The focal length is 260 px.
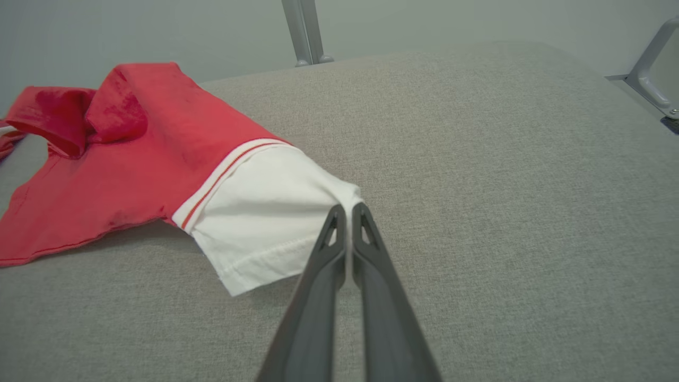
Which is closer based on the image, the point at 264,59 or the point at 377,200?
the point at 377,200

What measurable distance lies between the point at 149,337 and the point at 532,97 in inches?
16.81

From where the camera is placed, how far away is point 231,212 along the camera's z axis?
149 millimetres

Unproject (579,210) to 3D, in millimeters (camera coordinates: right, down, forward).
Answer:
(189, 16, 199)

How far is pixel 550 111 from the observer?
27.3 cm

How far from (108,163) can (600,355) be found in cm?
43.2

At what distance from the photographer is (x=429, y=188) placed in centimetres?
22.4

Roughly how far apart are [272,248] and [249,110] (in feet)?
0.805

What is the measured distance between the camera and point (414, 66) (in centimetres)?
36.2

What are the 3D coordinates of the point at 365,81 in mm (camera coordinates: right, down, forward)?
(34, -143, 344)

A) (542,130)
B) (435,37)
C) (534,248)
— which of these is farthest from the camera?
(435,37)

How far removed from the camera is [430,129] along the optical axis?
26.9 cm

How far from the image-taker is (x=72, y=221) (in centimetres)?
23.4

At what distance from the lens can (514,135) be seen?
0.253 meters

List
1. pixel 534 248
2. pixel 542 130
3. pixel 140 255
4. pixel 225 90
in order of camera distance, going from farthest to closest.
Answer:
pixel 225 90 → pixel 542 130 → pixel 140 255 → pixel 534 248

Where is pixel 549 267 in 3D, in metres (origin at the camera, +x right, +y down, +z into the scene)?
(0.147, 0.054, 0.178)

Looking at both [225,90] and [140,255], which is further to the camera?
[225,90]

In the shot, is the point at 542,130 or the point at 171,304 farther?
the point at 542,130

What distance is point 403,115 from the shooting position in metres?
0.287

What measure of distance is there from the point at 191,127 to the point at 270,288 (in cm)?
14.1

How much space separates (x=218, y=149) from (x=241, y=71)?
633 mm

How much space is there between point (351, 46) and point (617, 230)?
2.207ft

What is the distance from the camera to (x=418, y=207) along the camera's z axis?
214 mm
